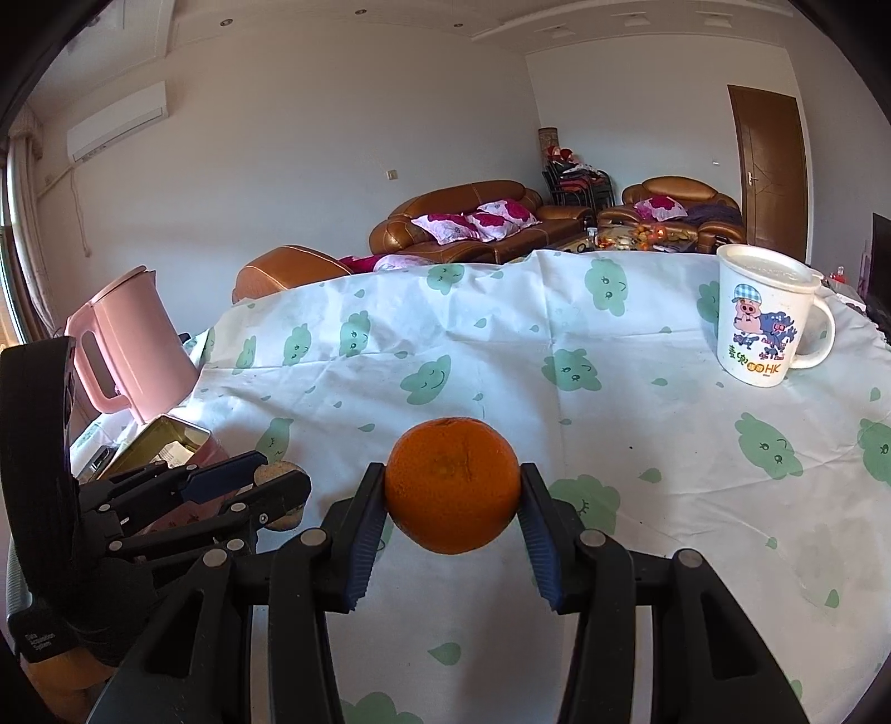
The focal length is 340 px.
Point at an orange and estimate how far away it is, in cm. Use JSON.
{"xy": [453, 473], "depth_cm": 10.3}
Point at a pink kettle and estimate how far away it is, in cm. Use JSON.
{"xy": [162, 385], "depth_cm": 37.0}
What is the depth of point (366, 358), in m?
0.35
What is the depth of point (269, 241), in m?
2.07
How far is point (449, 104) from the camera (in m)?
2.61
